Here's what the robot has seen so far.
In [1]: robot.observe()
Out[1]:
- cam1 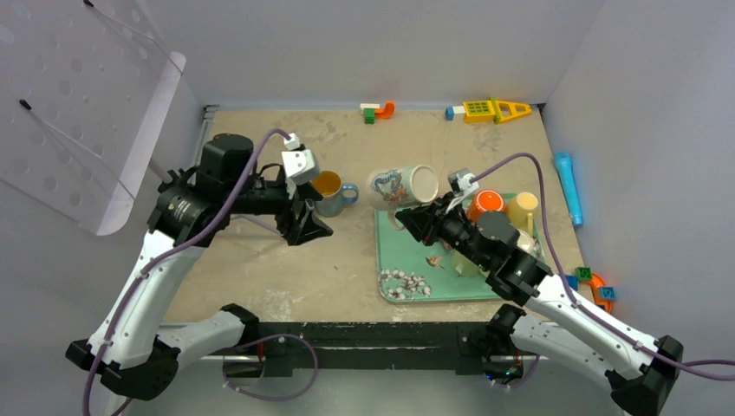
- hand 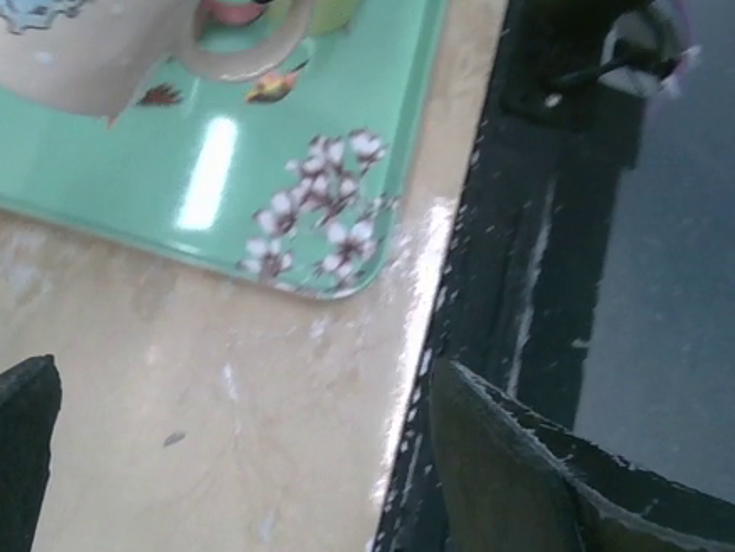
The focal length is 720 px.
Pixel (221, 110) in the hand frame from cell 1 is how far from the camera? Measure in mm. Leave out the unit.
508

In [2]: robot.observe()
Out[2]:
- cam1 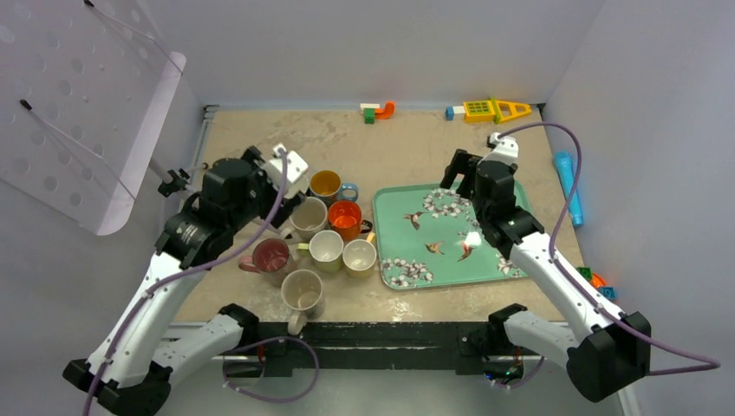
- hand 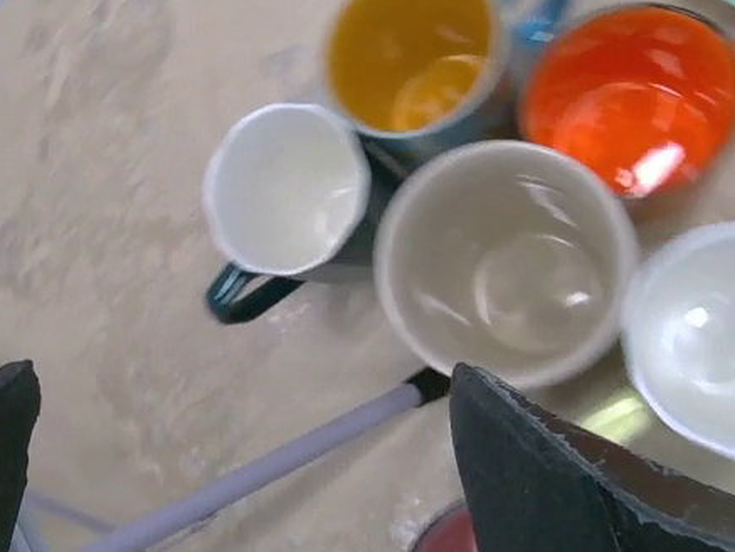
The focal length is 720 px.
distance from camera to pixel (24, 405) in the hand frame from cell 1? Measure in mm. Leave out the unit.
121

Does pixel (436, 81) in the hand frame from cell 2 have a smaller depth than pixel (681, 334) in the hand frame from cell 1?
Yes.

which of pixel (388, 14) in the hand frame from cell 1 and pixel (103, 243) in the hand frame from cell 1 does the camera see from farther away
pixel (388, 14) in the hand frame from cell 1

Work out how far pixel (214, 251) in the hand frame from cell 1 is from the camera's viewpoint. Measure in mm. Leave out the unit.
482

